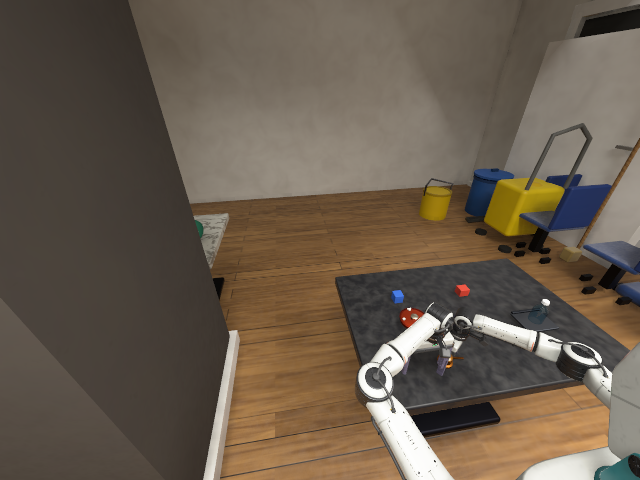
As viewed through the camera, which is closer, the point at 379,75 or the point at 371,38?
the point at 371,38

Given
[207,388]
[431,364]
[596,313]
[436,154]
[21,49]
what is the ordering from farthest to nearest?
1. [436,154]
2. [596,313]
3. [207,388]
4. [431,364]
5. [21,49]

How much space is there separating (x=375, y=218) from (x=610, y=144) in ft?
8.75

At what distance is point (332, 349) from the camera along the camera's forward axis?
204.7cm

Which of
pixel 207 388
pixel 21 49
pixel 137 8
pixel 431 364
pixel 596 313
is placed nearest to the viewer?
pixel 21 49

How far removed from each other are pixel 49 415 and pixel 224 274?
225.1 cm

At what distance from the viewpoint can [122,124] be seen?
89.3cm

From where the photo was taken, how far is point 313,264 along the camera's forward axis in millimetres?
3020

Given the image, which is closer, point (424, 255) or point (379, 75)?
point (424, 255)

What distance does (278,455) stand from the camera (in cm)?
146.7

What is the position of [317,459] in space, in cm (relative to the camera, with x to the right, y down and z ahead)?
(-1.4, 124.2, 144.8)

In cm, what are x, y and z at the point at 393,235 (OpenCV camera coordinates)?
(102.4, -6.3, 356.2)

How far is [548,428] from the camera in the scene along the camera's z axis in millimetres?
1557

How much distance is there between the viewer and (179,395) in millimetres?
1124

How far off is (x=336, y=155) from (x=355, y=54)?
4.919ft

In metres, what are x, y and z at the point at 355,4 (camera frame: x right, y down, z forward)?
(0.496, -3.287, 3.570)

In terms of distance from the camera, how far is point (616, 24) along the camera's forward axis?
110.05 inches

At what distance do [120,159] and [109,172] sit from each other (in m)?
0.09

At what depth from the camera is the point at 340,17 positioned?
3619 millimetres

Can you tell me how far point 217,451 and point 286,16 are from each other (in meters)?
4.74

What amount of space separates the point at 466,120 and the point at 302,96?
9.773 ft

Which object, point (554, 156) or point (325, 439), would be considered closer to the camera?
point (325, 439)

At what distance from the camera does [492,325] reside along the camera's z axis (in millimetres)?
865
